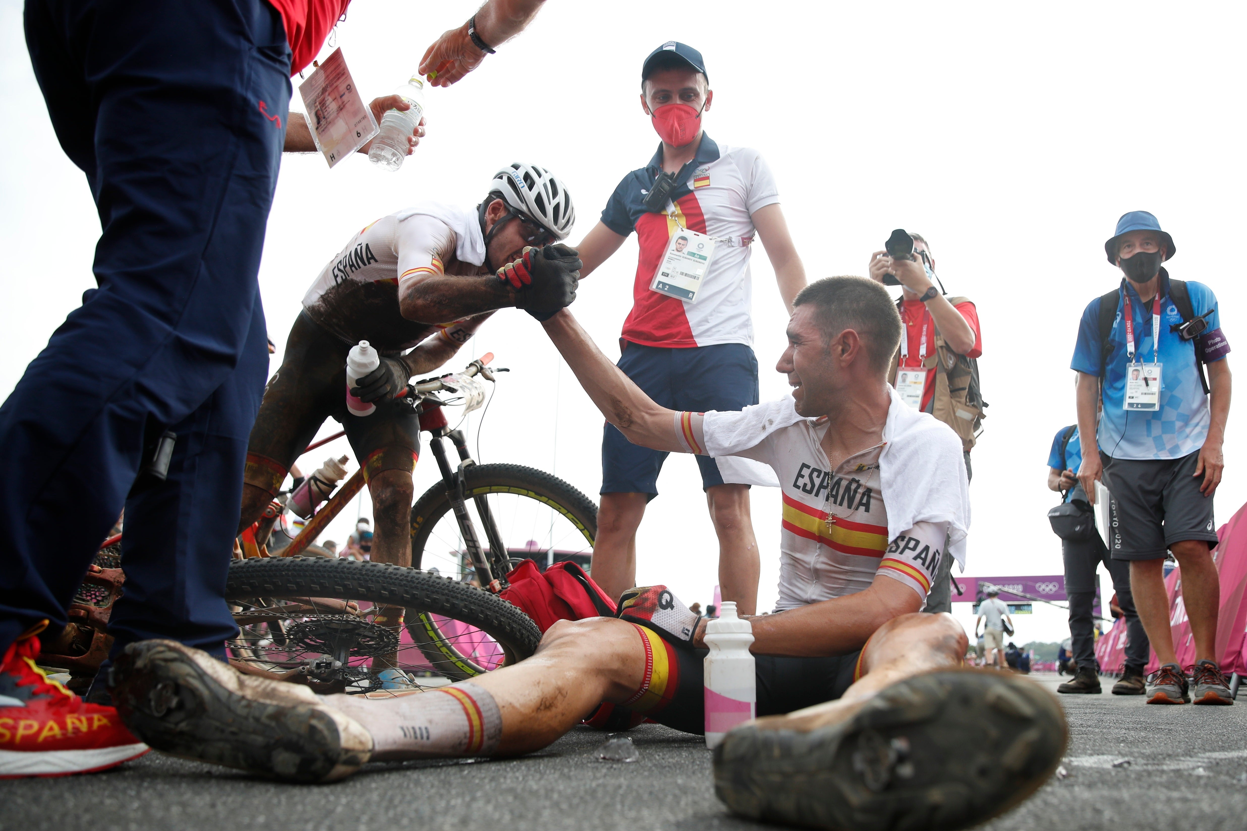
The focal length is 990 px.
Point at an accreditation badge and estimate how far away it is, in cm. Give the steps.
Location: (336, 111)
Endpoints: (326, 58), (347, 156)
Size in pixels = sqrt((347 - 326)^2 + (156 - 58)^2) = 100 px
True size ≈ 15.8 cm
Depth = focal length * true size / size in pixels = 990 * 15.8 / 100 = 156.4 cm
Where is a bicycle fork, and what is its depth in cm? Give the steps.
Location: (464, 514)
Endpoints: (438, 431), (500, 590)
Size in pixels = sqrt((500 - 438)^2 + (590 - 431)^2) = 171 px
True size ≈ 40.3 cm
Depth = focal length * true size / size in pixels = 990 * 40.3 / 171 = 233.3 cm
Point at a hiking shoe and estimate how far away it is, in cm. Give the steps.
Location: (896, 759)
Endpoints: (714, 786), (1067, 734)
Size in pixels = sqrt((1067 - 714)^2 + (786 - 734)^2) = 357 px
True size ≈ 27.9 cm
Depth = focal length * true size / size in pixels = 990 * 27.9 / 357 = 77.4 cm
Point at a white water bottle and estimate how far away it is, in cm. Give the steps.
Location: (728, 675)
Endpoints: (716, 746), (732, 601)
Size in pixels = sqrt((732 - 716)^2 + (746 - 601)^2) = 146 px
True size ≈ 19.1 cm
Depth = focal length * true size / size in pixels = 990 * 19.1 / 146 = 129.5 cm
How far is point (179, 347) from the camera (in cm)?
111.6
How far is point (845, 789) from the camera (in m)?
0.797
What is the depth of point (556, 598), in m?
1.638
